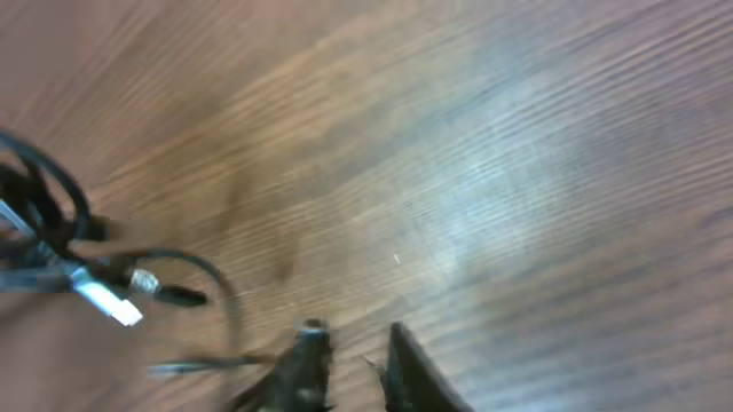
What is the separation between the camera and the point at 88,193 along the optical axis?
321mm

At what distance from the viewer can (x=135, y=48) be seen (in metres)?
0.300

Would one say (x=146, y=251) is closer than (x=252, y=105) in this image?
No

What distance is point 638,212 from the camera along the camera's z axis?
0.167 m

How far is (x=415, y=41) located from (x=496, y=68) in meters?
0.048

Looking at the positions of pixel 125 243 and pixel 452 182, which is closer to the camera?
pixel 452 182

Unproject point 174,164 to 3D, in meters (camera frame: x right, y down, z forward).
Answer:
(-0.143, -0.030, 0.281)

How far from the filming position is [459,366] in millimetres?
196

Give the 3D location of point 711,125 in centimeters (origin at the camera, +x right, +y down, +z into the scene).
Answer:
(14.8, -3.4, 15.7)

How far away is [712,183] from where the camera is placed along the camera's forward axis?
0.514 feet

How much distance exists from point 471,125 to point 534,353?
119mm

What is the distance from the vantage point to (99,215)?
1.032 ft

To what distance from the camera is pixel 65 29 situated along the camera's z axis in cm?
33.8

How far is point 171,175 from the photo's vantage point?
0.282 m

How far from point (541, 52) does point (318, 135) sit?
0.130 metres

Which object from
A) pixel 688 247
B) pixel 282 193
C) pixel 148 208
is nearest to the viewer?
pixel 688 247

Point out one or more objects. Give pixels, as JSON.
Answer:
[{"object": "light-coloured plug", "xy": [109, 300]}]

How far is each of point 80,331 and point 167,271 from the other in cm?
12.2
